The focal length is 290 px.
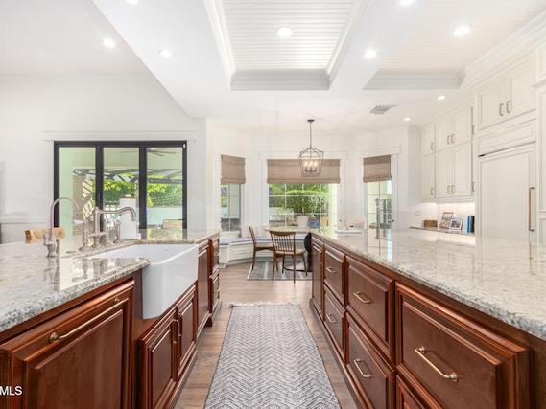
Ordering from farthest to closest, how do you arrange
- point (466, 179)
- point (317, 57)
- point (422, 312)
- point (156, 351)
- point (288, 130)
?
point (288, 130) → point (466, 179) → point (317, 57) → point (156, 351) → point (422, 312)

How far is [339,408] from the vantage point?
5.42 ft

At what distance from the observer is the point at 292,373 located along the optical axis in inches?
78.2

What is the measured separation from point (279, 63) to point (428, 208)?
3927 millimetres

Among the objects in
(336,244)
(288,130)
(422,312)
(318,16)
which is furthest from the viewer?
(288,130)

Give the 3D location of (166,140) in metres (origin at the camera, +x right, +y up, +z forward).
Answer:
(-1.83, 1.10, 4.83)

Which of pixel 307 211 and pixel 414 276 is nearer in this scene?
pixel 414 276

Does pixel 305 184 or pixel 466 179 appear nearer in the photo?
pixel 466 179

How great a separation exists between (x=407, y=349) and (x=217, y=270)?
2244mm

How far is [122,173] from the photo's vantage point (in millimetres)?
4798

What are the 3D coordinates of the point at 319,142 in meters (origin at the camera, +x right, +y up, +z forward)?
(0.99, 1.36, 6.31)

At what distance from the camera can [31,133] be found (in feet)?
15.2

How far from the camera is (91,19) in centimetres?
293

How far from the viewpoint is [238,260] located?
5.75m

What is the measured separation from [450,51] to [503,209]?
190cm

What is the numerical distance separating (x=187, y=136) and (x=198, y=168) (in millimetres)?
573

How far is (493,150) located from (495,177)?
0.33 metres

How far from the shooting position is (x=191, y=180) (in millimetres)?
4865

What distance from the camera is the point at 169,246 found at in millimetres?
2051

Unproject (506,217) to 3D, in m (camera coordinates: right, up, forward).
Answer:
(2.62, -0.15, 3.35)

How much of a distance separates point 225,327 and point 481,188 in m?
3.54

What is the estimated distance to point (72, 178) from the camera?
15.6 feet

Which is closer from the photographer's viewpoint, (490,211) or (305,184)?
(490,211)
